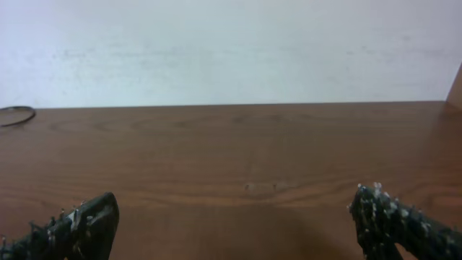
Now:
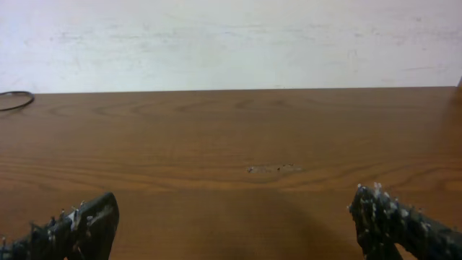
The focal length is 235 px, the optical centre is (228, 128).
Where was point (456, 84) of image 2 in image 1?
[445, 99]
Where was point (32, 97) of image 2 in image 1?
[34, 112]
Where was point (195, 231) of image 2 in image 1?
[194, 247]
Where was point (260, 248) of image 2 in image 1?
out of view
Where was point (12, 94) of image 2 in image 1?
[14, 109]
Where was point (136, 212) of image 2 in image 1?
[137, 229]
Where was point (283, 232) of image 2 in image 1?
[279, 248]
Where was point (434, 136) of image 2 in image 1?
[425, 151]
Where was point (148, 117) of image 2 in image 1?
[148, 132]
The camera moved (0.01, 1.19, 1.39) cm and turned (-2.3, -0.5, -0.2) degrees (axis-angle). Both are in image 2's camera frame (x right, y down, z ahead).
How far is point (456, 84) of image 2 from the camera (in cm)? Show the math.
Same point in image 1: (445, 99)
Lens distortion: small
Without the rotation = (445, 99) rotated by (2.3, 0.5, 0.2) degrees = (450, 90)
Shift in x = 450 - 456 = -6 px, too small to triangulate
Estimated depth ≈ 58.6 cm
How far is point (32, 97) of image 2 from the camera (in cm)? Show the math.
Same point in image 1: (34, 112)
Lens distortion: small
Without the rotation = (34, 112) rotated by (2.3, 0.5, 0.2) degrees = (37, 102)
Shift in x = 37 - 32 = 5 px, too small to triangulate
Estimated depth ≈ 61.7 cm
